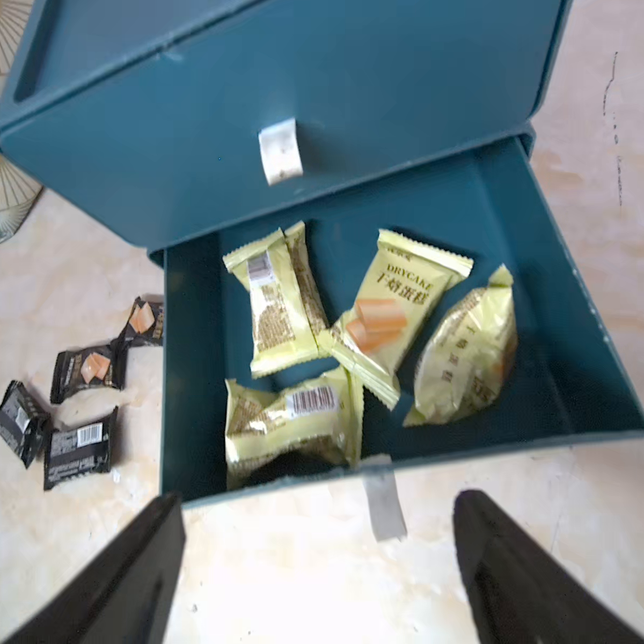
Q: How much does the wrist need to advance for the fingertips to be even with the teal drawer at pixel 469,204 in inches?
A: The teal drawer at pixel 469,204 lies ahead of the gripper tips, along the gripper axis, by 6.2 inches.
Q: would 6 inches of forward travel leave the gripper short of the barcode packet at pixel 308,419
(Y/N)
A: N.
Q: From the gripper's perspective, how far above or below its aim is the teal drawer at pixel 469,204 in inches?
A: To line the gripper up with the teal drawer at pixel 469,204 in its own frame, it must move 1.9 inches up.
Q: Should the hand be moved left or right to match up with the teal drawer at pixel 469,204?
A: The teal drawer at pixel 469,204 is positioned to the gripper's right.
